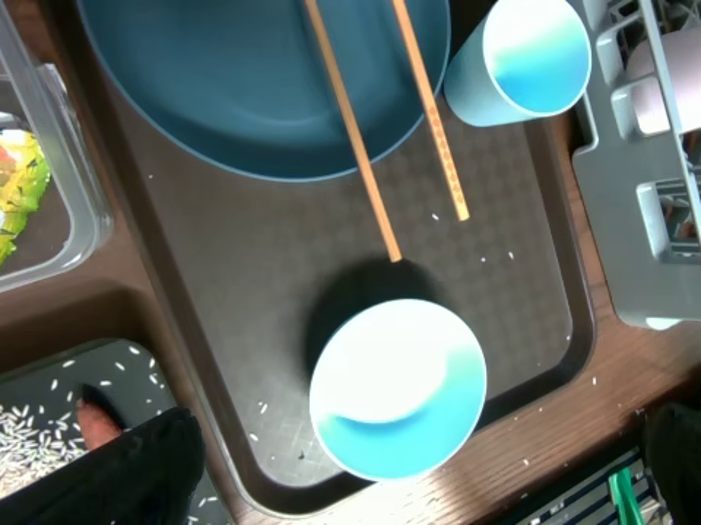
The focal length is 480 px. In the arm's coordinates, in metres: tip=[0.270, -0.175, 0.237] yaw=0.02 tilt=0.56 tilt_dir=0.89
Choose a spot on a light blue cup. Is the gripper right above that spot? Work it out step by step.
Light blue cup: pixel (399, 372)
Where the gripper would land: (285, 298)
Offset right in the image ≈ 0.080 m
Offset up in the image ≈ -0.058 m
Image right, in the arm's axes = (cos(yaw), sin(yaw)) = (cos(0.02), sin(0.02)) = (1.000, 0.020)
Image up, in the arm's axes = (-sin(yaw), cos(yaw)) = (-0.020, 1.000)
Move = offset right × image right + offset up × image up = 0.080 × (1.000, 0.020) + (-0.058) × (-0.020, 1.000) = (0.081, -0.056) m
New position = tip + move = (0.270, -0.175) + (0.081, -0.056) = (0.351, -0.231) m
Distance to move = √(0.081² + (-0.056)²) = 0.098 m
Lined up (within 0.02 m)? 0.098 ≥ 0.02, so no
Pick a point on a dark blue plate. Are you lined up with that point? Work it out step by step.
Dark blue plate: pixel (215, 63)
Where the gripper would land: (285, 298)
Offset right in the image ≈ -0.043 m
Offset up in the image ≈ 0.149 m
Image right, in the arm's axes = (cos(yaw), sin(yaw)) = (cos(0.02), sin(0.02)) = (1.000, 0.020)
Image up, in the arm's axes = (-sin(yaw), cos(yaw)) = (-0.020, 1.000)
Move = offset right × image right + offset up × image up = -0.043 × (1.000, 0.020) + 0.149 × (-0.020, 1.000) = (-0.046, 0.148) m
New position = tip + move = (0.270, -0.175) + (-0.046, 0.148) = (0.224, -0.027) m
Distance to move = √((-0.046)² + 0.148²) = 0.155 m
Lined up (within 0.02 m)? 0.155 ≥ 0.02, so no
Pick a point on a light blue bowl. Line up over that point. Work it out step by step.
Light blue bowl: pixel (383, 451)
Where the gripper would land: (285, 298)
Offset right in the image ≈ 0.063 m
Offset up in the image ≈ -0.107 m
Image right, in the arm's axes = (cos(yaw), sin(yaw)) = (cos(0.02), sin(0.02)) = (1.000, 0.020)
Image up, in the arm's axes = (-sin(yaw), cos(yaw)) = (-0.020, 1.000)
Move = offset right × image right + offset up × image up = 0.063 × (1.000, 0.020) + (-0.107) × (-0.020, 1.000) = (0.065, -0.106) m
New position = tip + move = (0.270, -0.175) + (0.065, -0.106) = (0.335, -0.281) m
Distance to move = √(0.065² + (-0.106)²) = 0.124 m
Lined up before moving (within 0.02 m)? 0.124 ≥ 0.02, so no
